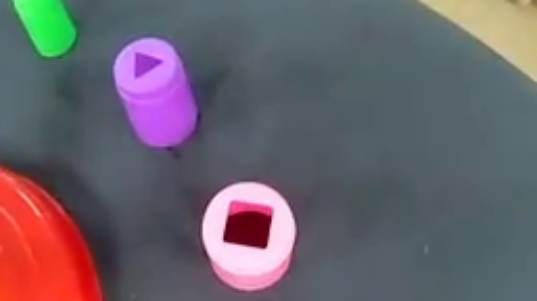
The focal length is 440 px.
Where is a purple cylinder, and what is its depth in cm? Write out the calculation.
Position in the image: (157, 88)
Edge pixels: (123, 108), (189, 80)
Span in the image = √((189 − 123)² + (108 − 80)²) = 72 px
Real span ≈ 3.3 cm
Depth = focal length × real span ÷ span in the image = 440 × 3.3 ÷ 72 = 20.2 cm
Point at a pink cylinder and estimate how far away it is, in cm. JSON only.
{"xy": [247, 235], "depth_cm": 16.9}
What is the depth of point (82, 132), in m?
0.228
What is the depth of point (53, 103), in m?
0.233
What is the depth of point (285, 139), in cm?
23.3
